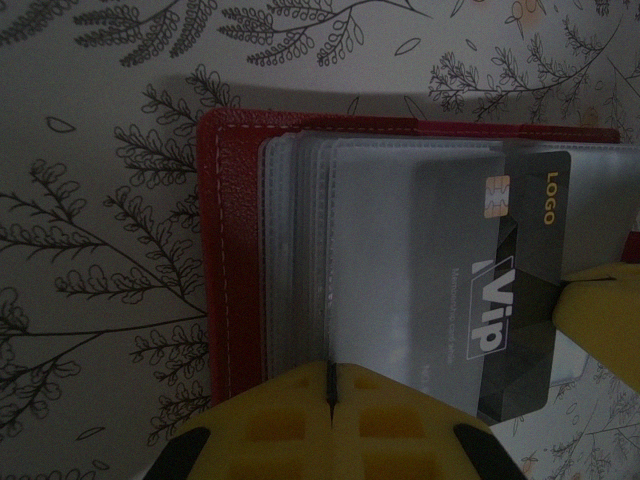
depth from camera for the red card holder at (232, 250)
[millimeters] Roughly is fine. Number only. 82
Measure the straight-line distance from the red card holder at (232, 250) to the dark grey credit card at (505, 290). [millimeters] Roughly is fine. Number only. 78
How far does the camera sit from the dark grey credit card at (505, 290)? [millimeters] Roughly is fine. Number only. 111
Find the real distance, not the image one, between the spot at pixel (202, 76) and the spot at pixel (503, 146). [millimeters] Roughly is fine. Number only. 75
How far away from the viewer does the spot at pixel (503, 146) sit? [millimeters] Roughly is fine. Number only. 101
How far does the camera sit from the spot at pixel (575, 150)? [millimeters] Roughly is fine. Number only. 112
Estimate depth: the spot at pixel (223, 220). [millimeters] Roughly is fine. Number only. 80
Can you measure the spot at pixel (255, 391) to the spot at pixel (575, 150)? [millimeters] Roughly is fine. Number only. 109
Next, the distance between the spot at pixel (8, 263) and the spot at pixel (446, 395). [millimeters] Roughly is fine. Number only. 108
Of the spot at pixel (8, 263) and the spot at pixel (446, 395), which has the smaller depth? spot at pixel (8, 263)
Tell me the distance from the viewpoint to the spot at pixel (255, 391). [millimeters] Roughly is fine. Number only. 76
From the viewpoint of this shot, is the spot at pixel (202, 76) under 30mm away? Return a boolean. false
